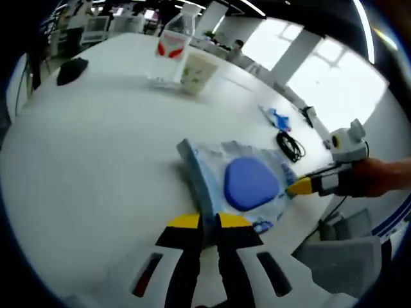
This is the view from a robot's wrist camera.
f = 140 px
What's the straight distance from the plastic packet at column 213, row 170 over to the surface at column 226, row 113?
0.159 metres or so.
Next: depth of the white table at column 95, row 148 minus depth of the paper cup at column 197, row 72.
Just about -0.111 metres.
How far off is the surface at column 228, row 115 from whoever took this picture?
That's 0.283 metres.
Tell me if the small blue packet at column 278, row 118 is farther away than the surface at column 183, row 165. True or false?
True.
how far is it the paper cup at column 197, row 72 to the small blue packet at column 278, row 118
My estimate is 0.353 metres.
